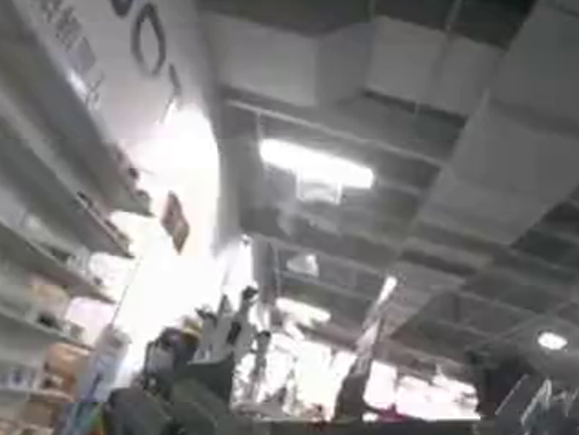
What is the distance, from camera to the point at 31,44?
236.3 centimetres

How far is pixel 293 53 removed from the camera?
187.00 inches

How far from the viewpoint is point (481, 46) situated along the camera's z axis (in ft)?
14.302

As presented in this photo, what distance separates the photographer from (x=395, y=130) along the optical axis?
5690 millimetres

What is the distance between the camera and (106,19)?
346.4cm

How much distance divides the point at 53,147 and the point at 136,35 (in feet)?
3.344

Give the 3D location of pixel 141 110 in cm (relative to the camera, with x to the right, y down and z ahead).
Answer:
(-102.6, -74.6, 430.9)

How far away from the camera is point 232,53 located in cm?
510.3

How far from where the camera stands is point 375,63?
5.068m

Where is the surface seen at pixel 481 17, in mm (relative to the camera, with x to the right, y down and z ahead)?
(1421, -1476, 4394)

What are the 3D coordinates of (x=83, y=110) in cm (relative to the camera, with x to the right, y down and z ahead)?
(-93.5, -48.6, 281.9)

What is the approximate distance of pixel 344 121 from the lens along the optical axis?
576.8 centimetres

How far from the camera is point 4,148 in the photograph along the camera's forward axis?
8.641 ft

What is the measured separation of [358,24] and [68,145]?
7.694 feet
